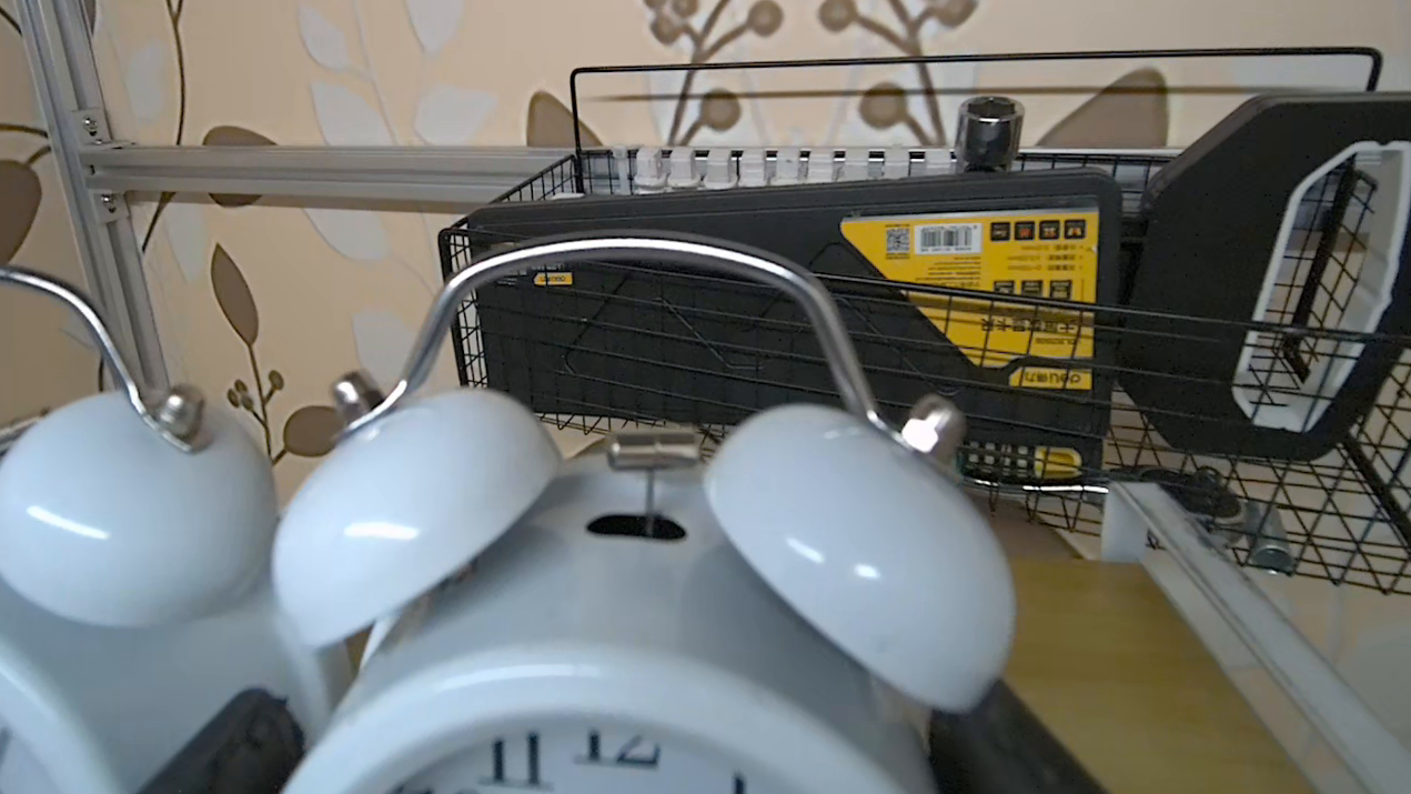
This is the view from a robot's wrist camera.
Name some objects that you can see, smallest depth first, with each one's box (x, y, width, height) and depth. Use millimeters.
1. black tool box: [457, 170, 664, 309], 243 mm
2. metal socket: [954, 96, 68, 76], 266 mm

